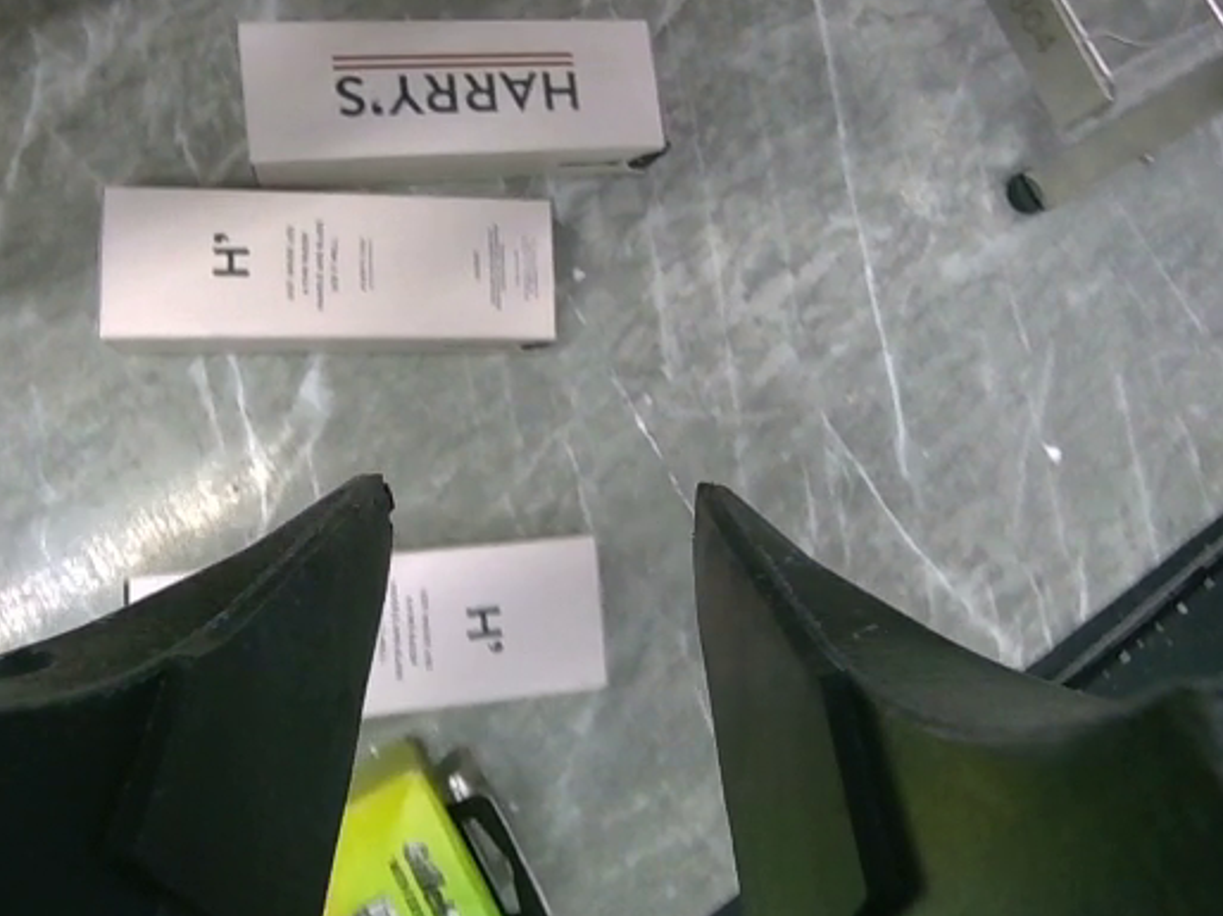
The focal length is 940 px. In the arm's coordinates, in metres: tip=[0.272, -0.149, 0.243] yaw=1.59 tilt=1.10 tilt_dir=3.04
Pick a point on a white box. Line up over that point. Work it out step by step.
White box: at (481, 624)
Where the gripper would land: (439, 546)
Error right in the picture ~ 0.015 m
Error up in the picture ~ -0.028 m
Picture right, in the arm's axes = (cos(yaw), sin(yaw)) = (cos(1.59), sin(1.59)) = (-0.019, 1.000)
Picture up, in the arm's axes = (-sin(yaw), cos(yaw)) = (-1.000, -0.019)
Move = error right * picture right + error up * picture up = 0.015 * (-0.019, 1.000) + (-0.028) * (-1.000, -0.019) = (0.028, 0.016) m
Goal = tip + move = (0.272, -0.149) + (0.028, 0.016) = (0.300, -0.133) m
Distance to move = sqrt(0.028**2 + 0.016**2) = 0.032 m
Lined up before the move (within 0.02 m)? 0.032 >= 0.02, so no
